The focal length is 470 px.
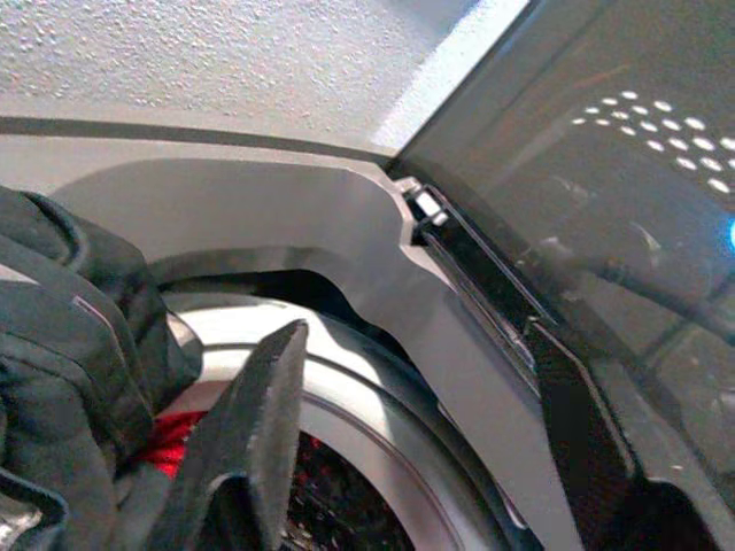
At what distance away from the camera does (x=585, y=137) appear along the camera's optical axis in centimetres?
27.7

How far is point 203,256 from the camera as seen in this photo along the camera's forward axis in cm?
24.9

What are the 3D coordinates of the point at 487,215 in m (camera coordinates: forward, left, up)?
(0.311, -0.080, 0.037)

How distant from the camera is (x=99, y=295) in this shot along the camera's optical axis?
18.1 centimetres

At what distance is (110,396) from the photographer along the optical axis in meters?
0.197

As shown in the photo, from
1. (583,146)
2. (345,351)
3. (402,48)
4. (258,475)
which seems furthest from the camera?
(402,48)

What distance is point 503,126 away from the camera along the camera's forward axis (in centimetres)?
30.3

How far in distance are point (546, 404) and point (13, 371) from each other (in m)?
0.164

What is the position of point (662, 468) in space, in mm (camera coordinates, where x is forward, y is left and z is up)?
(66, -42, -28)

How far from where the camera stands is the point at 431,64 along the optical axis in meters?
0.528

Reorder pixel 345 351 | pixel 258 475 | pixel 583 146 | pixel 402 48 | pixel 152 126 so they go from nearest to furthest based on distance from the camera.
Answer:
pixel 258 475 < pixel 152 126 < pixel 583 146 < pixel 345 351 < pixel 402 48

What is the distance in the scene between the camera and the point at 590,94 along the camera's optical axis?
0.275 meters

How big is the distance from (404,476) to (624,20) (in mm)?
344

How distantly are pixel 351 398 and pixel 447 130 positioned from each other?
0.214 meters

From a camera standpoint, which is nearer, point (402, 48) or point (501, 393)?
point (501, 393)

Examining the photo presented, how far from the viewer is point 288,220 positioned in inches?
10.87

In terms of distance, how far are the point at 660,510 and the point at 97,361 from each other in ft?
0.605

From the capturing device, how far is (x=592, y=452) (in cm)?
7.7

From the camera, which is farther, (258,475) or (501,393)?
(501,393)

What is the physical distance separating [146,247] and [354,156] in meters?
0.151

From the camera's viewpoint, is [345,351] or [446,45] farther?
[446,45]

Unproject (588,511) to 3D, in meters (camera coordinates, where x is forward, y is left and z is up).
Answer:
(0.077, -0.037, -0.040)

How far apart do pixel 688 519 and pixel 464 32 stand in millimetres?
548
